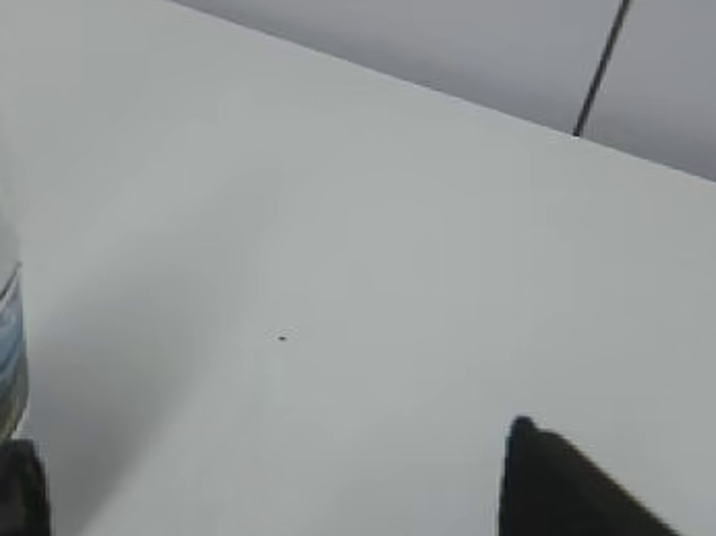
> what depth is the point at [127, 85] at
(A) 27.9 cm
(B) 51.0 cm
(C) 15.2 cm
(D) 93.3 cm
B
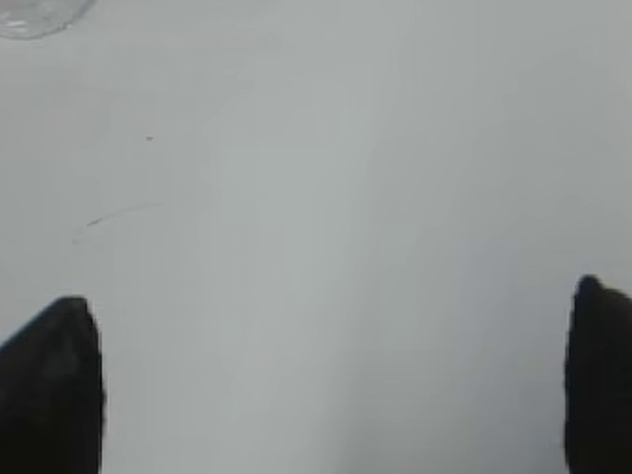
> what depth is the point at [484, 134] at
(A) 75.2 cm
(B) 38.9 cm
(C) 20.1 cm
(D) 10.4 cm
B
